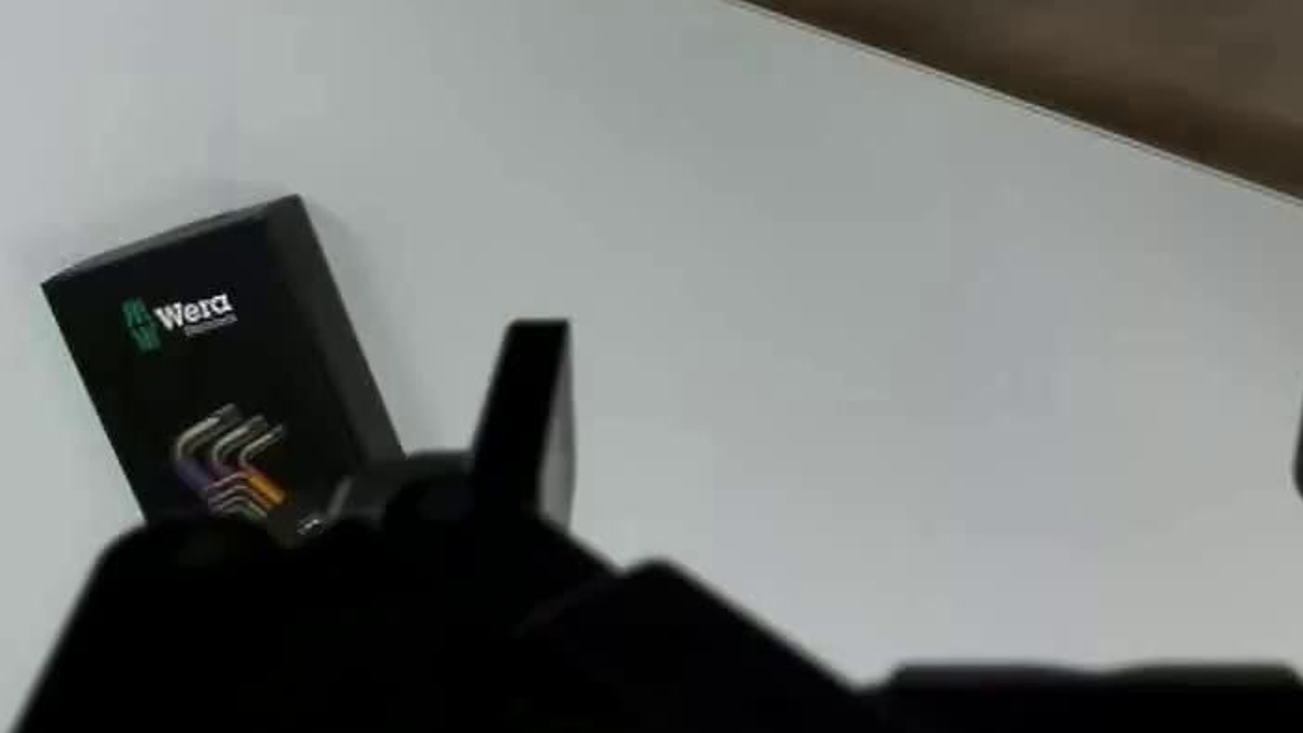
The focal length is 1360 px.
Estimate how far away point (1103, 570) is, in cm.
53.5
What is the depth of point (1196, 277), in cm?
50.2
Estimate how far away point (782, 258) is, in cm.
51.5
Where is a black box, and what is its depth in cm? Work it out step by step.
Pixel: (201, 316)
Endpoints: (107, 431), (354, 333)
Apparent span = √((354 - 107)² + (431 - 333)²) = 266 px
True span ≈ 10.2 cm
Distance from the camera = focal length · true span / apparent span = 1360 · 10.2 / 266 = 52.2 cm
